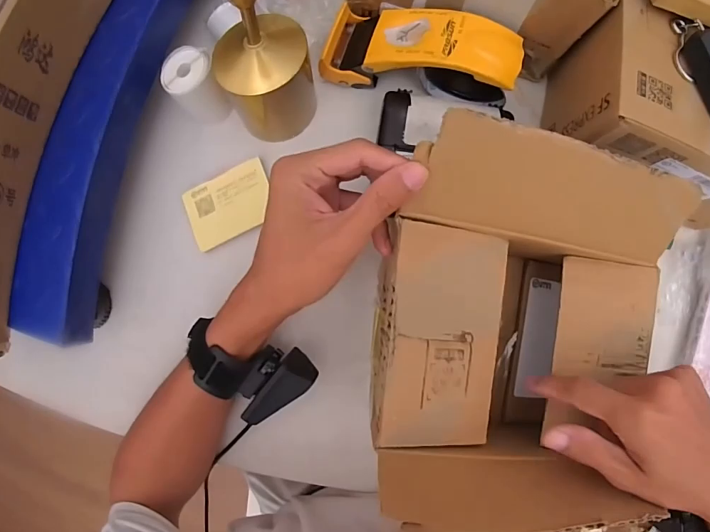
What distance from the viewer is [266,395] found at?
12.17 inches

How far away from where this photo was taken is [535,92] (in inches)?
14.85

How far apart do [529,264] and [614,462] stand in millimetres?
192

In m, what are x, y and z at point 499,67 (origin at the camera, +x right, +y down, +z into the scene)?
(0.104, -0.156, 0.300)

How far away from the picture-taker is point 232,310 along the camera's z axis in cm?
27.8

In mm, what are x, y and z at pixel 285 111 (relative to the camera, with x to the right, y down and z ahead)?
(-61, -127, 343)

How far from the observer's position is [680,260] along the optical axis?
0.36 m

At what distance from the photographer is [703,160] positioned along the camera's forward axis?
0.23m

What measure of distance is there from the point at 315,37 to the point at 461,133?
0.22 m

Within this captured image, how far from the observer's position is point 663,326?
35.9 centimetres

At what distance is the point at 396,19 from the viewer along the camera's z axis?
320mm

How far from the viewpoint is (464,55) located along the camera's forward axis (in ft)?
0.97

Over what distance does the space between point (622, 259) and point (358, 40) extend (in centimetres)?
28.4

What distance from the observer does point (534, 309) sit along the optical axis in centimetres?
34.6

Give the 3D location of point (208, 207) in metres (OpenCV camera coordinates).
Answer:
(-0.127, -0.051, 0.360)
